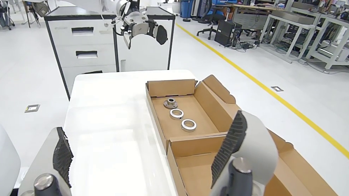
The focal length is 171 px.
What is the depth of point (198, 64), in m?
2.76
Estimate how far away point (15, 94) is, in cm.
180.4
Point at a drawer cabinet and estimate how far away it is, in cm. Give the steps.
Position in the image: (87, 43)
Endpoints: (54, 54), (113, 37)
Apparent size = sqrt((113 - 54)^2 + (54 - 37)^2) = 61 px
Real size ≈ 36.5 cm
Depth = focal length * real size / apparent size = 171 * 36.5 / 61 = 102.3 cm
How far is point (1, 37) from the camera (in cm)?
329.8
